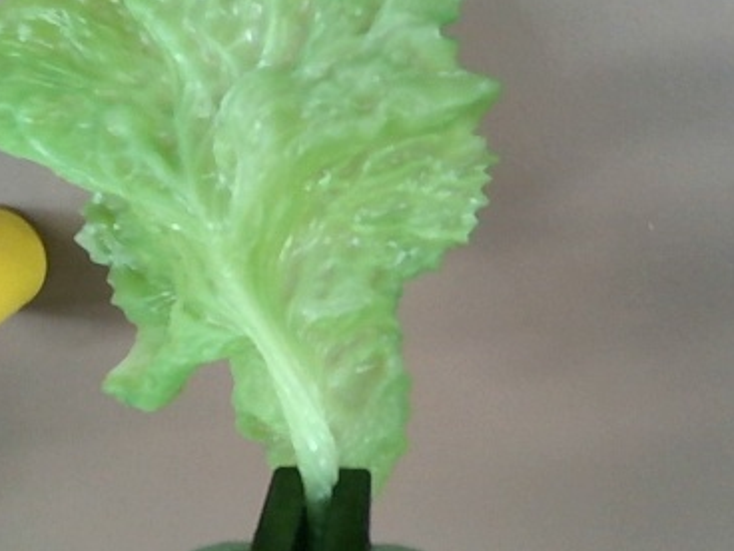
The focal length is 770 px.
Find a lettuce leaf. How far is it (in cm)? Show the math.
Pixel: (240, 72)
Edges: (96, 260), (462, 69)
Size in pixels = √((462 - 96)² + (260 - 69)²) = 413 px
Physical size ≈ 8.5 cm
Distance = focal length · physical size / size in pixels = 770 · 8.5 / 413 = 15.8 cm
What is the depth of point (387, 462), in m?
0.158
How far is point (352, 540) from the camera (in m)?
0.129
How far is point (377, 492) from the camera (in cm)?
36.3
